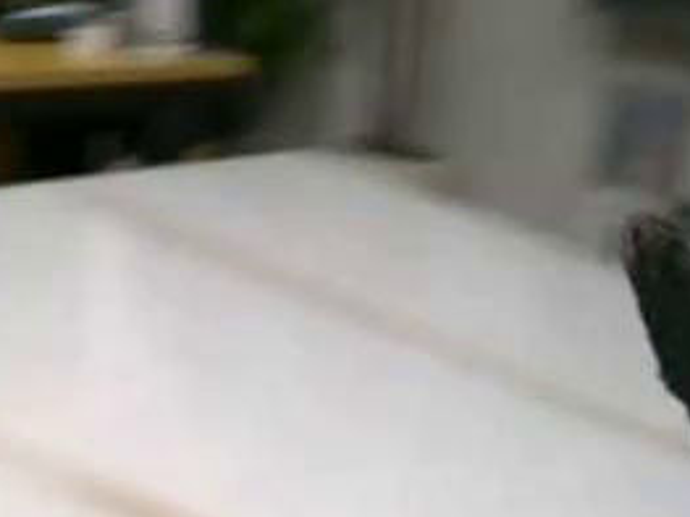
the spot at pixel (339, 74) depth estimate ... 122 inches.
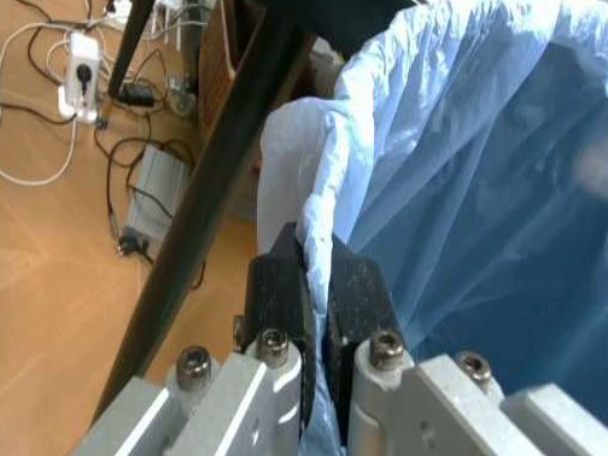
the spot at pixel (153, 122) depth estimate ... 47 inches.
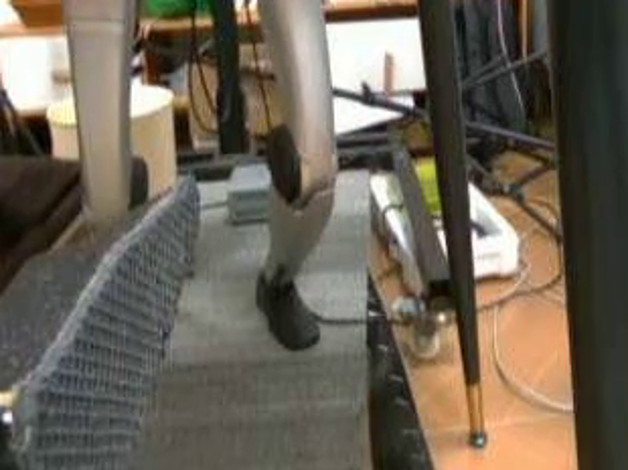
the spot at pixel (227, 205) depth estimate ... 62 inches.
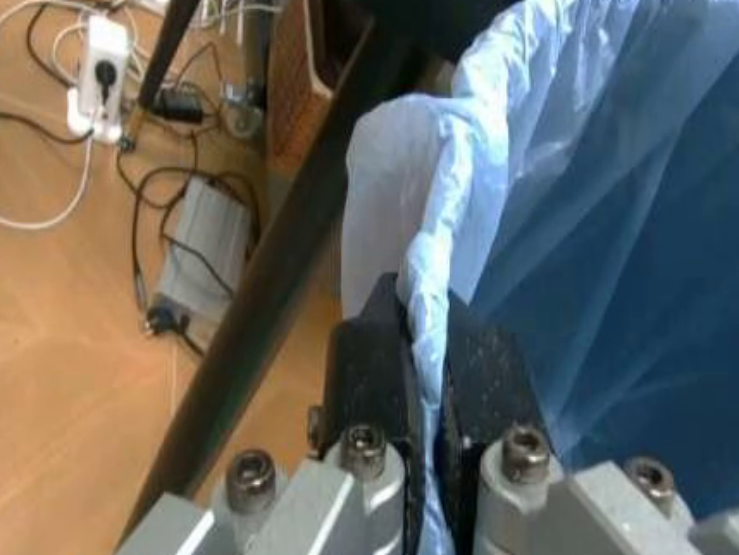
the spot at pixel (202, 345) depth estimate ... 38 inches.
